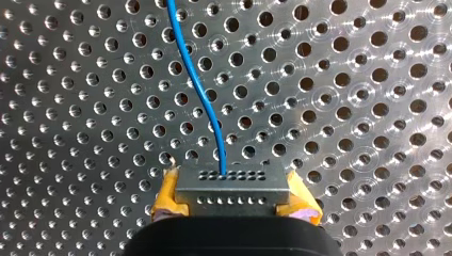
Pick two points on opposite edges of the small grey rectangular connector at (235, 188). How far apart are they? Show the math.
Physical size ≈ 4.3 cm
Edges: (176, 188), (288, 188)
Apparent size = 288 - 176 = 112 px
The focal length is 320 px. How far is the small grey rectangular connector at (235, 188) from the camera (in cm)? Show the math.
Distance from the camera = focal length × physical size / apparent size = 320 × 4.3 / 112 = 12.3 cm
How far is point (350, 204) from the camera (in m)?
0.214
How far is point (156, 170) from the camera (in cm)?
23.4
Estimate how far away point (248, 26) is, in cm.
19.0
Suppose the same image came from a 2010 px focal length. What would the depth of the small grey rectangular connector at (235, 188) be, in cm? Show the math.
Distance from the camera = focal length × physical size / apparent size = 2010 × 4.3 / 112 = 77.2 cm
